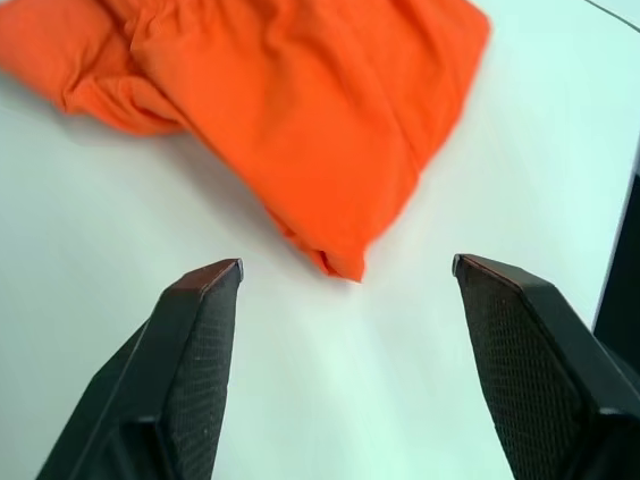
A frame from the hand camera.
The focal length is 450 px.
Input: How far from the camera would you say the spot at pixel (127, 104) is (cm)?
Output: 19.8 centimeters
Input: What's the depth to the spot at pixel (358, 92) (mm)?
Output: 221 millimeters
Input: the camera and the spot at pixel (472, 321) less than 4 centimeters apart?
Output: nope
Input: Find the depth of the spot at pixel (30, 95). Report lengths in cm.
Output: 20.0 centimeters
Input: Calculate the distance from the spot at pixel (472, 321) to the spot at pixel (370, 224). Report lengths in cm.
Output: 10.9 centimeters
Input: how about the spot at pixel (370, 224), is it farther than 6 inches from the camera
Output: yep
